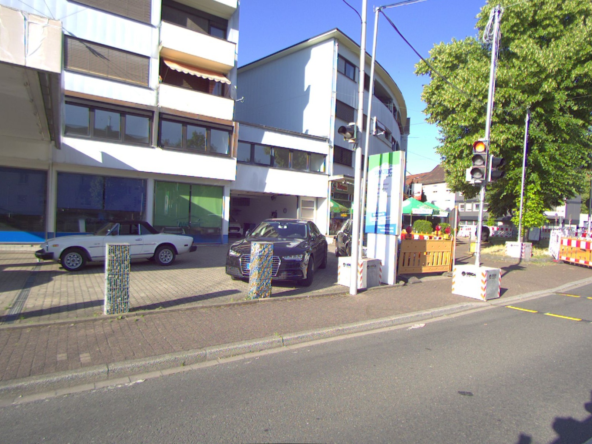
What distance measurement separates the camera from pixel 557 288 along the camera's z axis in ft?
31.3

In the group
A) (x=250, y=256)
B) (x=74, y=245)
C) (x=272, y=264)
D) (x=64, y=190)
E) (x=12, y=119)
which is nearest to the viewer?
(x=250, y=256)

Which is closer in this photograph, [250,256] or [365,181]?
[250,256]

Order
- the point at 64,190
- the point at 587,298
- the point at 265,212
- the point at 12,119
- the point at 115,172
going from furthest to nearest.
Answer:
the point at 265,212 > the point at 115,172 > the point at 64,190 > the point at 12,119 > the point at 587,298

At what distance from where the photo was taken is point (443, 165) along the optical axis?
16.8 meters

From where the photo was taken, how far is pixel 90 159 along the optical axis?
563 inches

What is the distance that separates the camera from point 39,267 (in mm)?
9133

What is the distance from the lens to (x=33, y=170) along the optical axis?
45.6 feet

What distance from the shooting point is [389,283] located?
8.32 meters

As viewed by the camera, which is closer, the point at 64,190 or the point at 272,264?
the point at 272,264

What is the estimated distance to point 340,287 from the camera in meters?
7.92

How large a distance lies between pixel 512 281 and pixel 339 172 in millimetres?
12443

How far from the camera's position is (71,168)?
47.7ft

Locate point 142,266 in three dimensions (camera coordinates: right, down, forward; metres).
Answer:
(-4.18, 1.17, 9.80)

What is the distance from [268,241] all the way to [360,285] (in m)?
2.56

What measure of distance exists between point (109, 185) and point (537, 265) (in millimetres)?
17037

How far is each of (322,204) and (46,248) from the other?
15104 mm

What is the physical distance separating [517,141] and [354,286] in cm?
1281

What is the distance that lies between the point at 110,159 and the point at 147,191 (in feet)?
6.74

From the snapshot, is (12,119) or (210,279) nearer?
(210,279)

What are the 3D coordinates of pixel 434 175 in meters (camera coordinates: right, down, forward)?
(28.75, -9.24, 76.34)

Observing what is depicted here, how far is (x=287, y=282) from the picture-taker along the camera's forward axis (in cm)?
823

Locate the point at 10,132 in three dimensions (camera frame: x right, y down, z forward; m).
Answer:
(-10.07, -3.03, 12.65)
